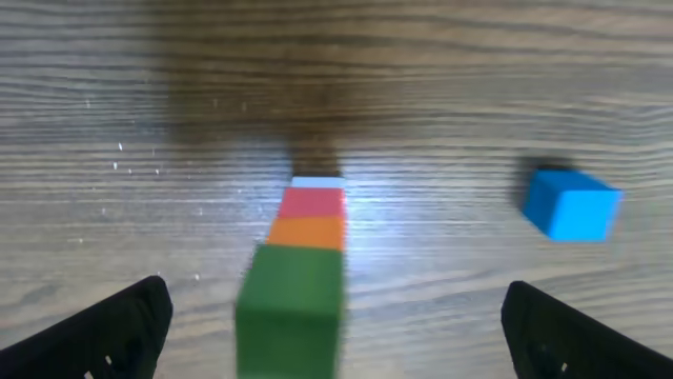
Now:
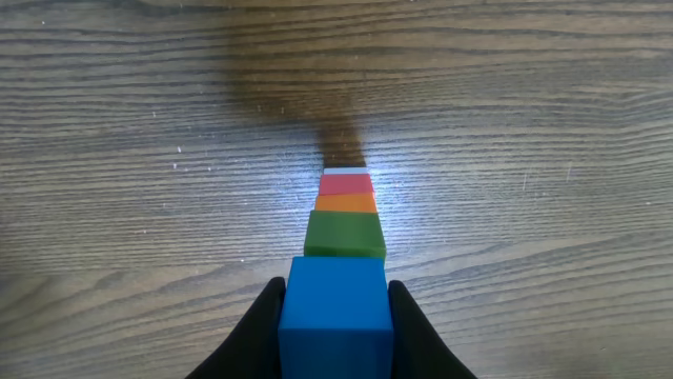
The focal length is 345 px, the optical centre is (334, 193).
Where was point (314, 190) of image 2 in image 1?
[282, 201]
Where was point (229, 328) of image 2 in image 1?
[184, 351]
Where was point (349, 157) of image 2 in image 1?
[323, 165]
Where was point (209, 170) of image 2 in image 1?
[157, 172]
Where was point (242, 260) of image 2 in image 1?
[197, 277]
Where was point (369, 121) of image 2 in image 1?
[348, 124]
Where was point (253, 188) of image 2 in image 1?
[210, 197]
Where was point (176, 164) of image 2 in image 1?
[116, 164]
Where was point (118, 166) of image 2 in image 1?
[45, 164]
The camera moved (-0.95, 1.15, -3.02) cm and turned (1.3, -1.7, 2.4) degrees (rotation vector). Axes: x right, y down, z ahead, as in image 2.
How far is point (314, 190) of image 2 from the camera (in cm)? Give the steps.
Match in image 1: (282, 201)
Lens distortion: small
Without the rotation = (282, 201) rotated by (-1.3, 1.7, -2.4) degrees = (293, 211)
Shift in x = 293 - 314 = -21 px
Pixels from centre = 293 - 334 = -41 px
Depth = (focal length × move right - pixels from centre × move ahead) / shift = (345 × (-0.95) - (-41) × (-3.02)) / (-21) = (-327.75 - 123.82) / (-21) = -451.57 / (-21) = 21.5 cm
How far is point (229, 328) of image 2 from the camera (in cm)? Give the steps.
Match in image 1: (184, 351)
Lens distortion: small
Without the rotation = (184, 351) rotated by (-1.3, 1.7, -2.4) degrees = (201, 365)
Shift in y = 365 - 328 = 37 px
Pixels from centre = 365 - 193 = 172 px
Depth = (focal length × move down - pixels from centre × move ahead) / shift = (345 × 1.15 - 172 × (-3.02)) / 37 = (396.75 - (-519.44)) / 37 = 916.19 / 37 = 24.8 cm
